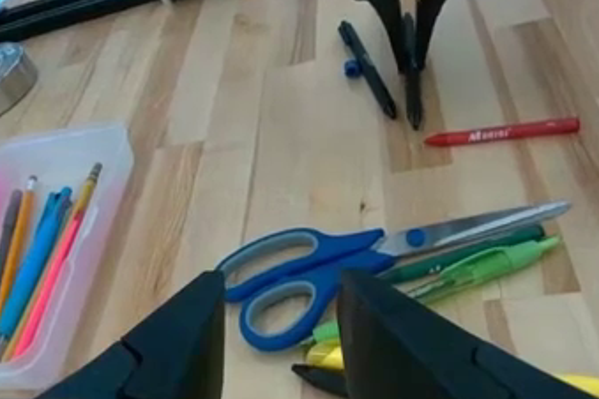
Which vertical rule-of-thirds line is the red crayon farther from: left or right?
left
If you spun the picture half a turn, which of the scissors or the red crayon would sit higher in the frame?
the scissors
If the red crayon were exchanged with the scissors, would the red crayon have to travel rightward in the camera's view?
no
In a top-to-bottom list of what's in the photo, would the red crayon be placed after the scissors?
no
